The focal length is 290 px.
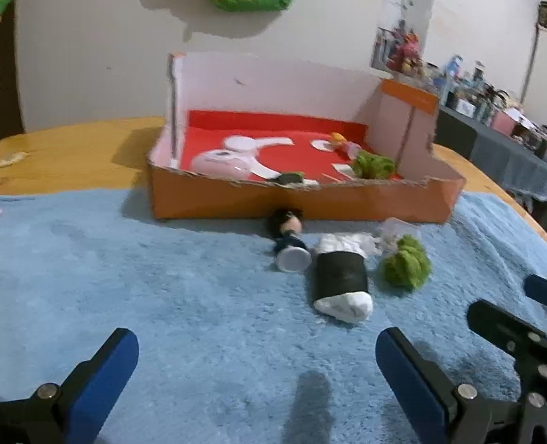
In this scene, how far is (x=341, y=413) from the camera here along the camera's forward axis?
11.0 centimetres

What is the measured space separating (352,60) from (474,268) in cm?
130.1

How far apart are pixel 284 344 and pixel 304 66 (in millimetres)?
339

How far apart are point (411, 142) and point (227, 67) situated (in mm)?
243

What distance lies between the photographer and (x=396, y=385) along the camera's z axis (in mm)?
84

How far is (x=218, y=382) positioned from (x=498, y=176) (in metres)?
1.22

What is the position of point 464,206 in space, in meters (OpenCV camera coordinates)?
(0.243, -0.024, 0.309)

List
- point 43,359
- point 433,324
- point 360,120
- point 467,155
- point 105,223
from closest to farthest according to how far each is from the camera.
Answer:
point 43,359
point 433,324
point 105,223
point 360,120
point 467,155

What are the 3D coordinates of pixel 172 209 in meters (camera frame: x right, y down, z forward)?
(-0.072, -0.010, 0.198)

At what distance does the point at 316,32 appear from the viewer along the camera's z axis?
109.7cm

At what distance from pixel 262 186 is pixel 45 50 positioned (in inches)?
57.77

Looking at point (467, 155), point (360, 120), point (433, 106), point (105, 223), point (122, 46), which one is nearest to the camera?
point (105, 223)

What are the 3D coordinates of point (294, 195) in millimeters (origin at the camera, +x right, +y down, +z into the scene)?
(14, -18, 195)

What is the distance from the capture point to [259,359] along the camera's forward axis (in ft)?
0.42

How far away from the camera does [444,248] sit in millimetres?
228

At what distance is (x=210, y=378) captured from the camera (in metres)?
0.12

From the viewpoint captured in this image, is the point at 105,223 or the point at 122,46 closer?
the point at 105,223

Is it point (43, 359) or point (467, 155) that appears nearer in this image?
point (43, 359)

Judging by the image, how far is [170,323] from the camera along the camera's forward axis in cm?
13.7

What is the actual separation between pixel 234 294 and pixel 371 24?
1.45 metres

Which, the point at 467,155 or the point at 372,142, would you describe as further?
the point at 467,155

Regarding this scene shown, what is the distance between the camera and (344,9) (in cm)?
103.3

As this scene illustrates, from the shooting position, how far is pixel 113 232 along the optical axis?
0.19 m
